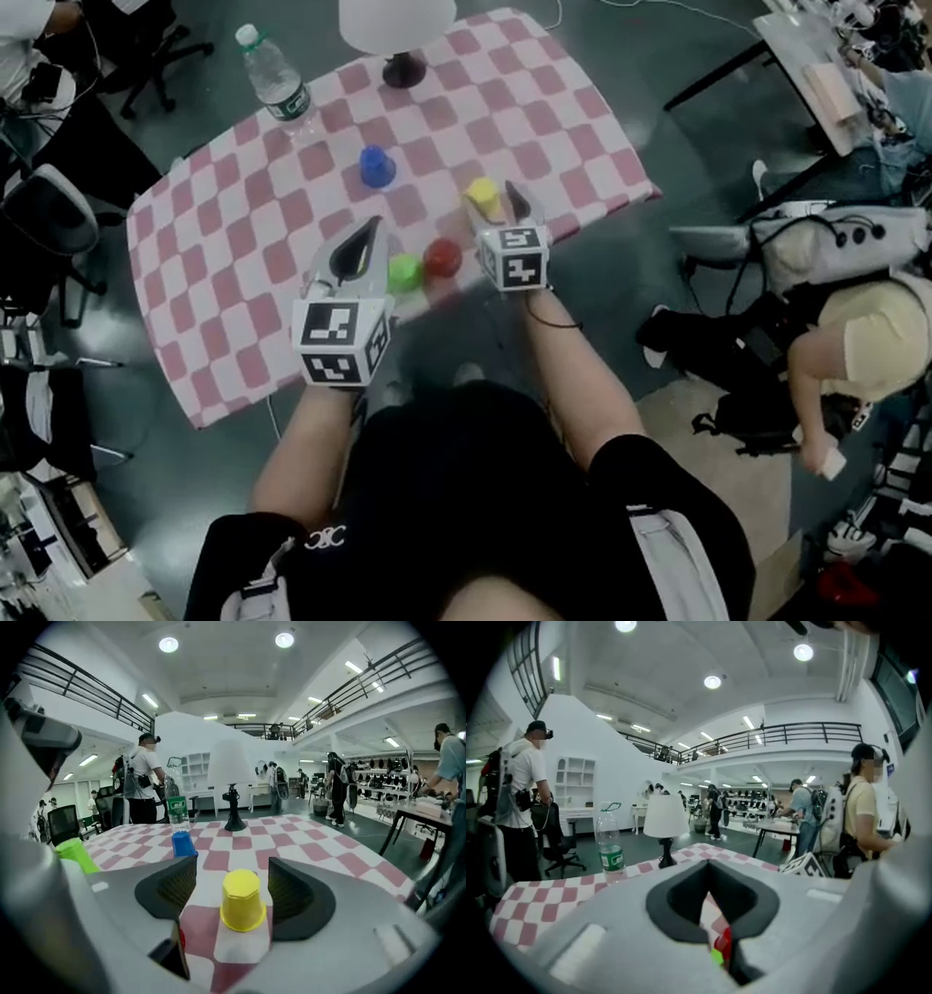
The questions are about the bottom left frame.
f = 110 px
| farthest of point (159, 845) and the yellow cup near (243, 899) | Point (159, 845) |
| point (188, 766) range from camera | 2.81 m |
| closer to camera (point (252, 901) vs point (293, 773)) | Point (252, 901) |
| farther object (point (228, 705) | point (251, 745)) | Point (228, 705) |
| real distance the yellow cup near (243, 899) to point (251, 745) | 3.38 m |
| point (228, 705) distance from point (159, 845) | 6.87 m |
